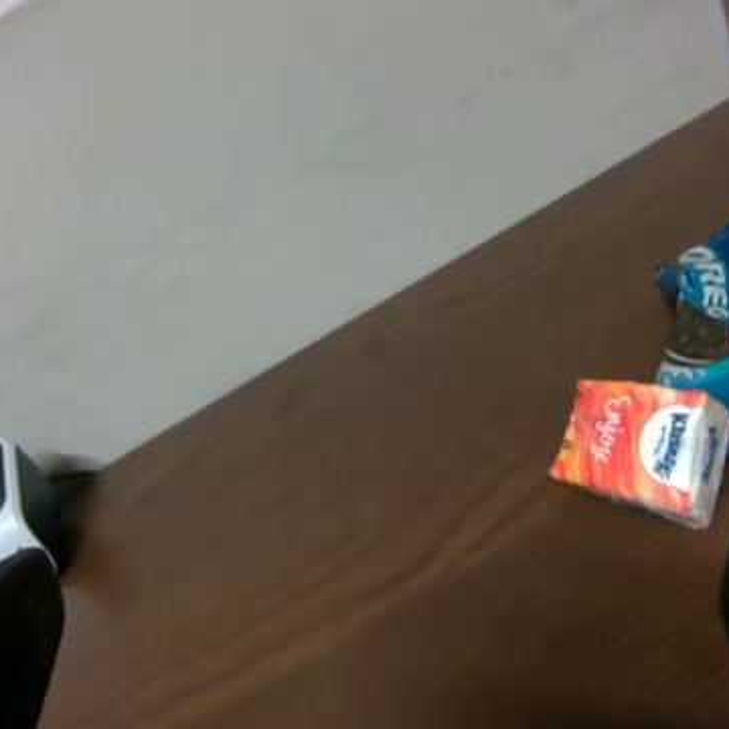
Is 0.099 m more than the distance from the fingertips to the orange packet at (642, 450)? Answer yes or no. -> No.
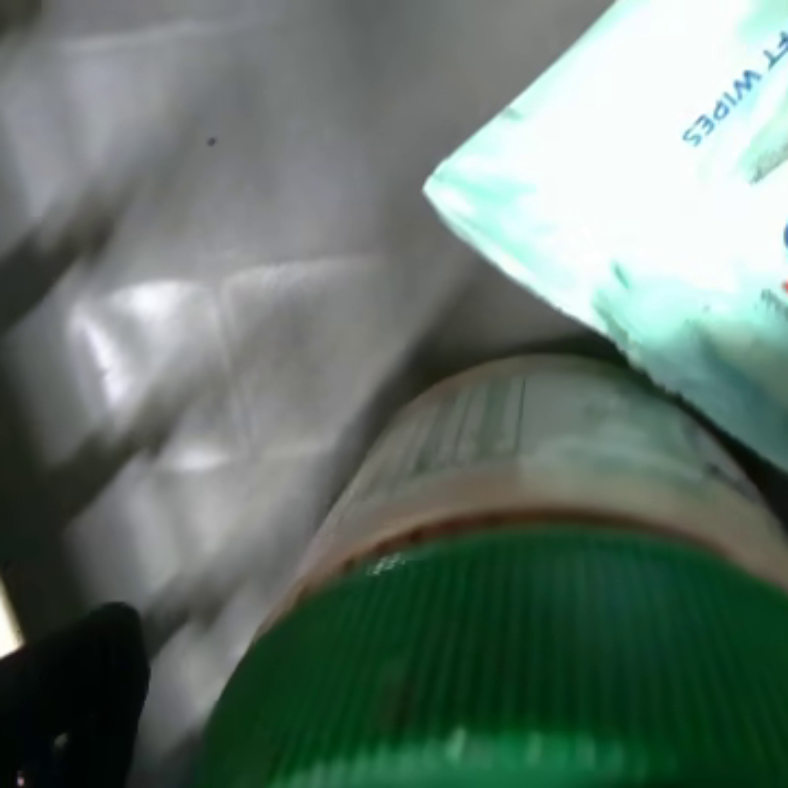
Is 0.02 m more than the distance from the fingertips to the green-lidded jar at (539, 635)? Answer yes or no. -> No.
